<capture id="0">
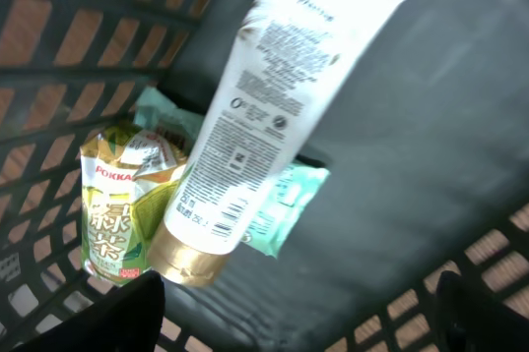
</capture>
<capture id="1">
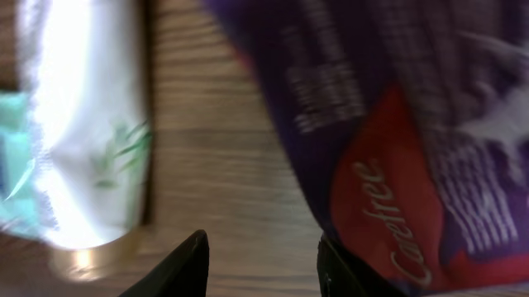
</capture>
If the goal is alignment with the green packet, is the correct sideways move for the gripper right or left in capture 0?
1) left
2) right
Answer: 1
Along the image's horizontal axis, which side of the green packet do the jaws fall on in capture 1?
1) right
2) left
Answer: 1
